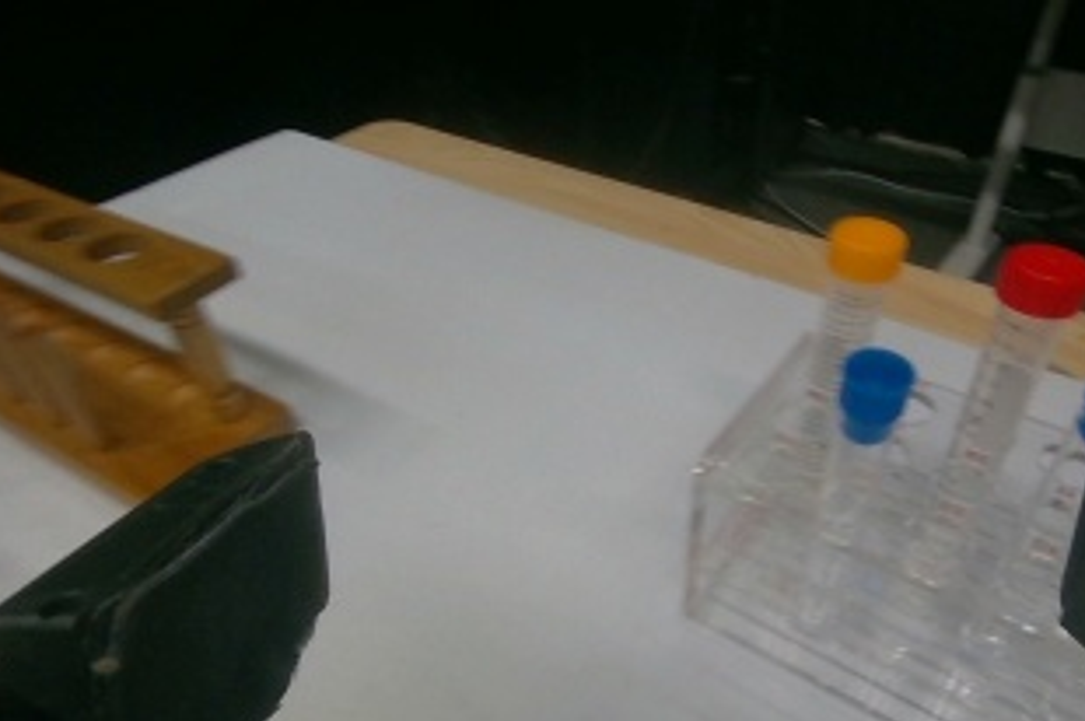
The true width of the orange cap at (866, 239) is 20 mm.
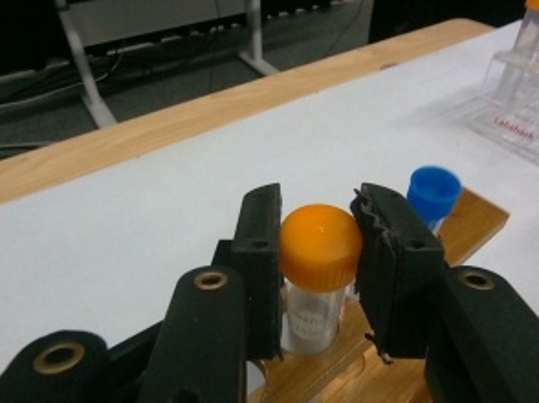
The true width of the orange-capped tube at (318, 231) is 14 mm.
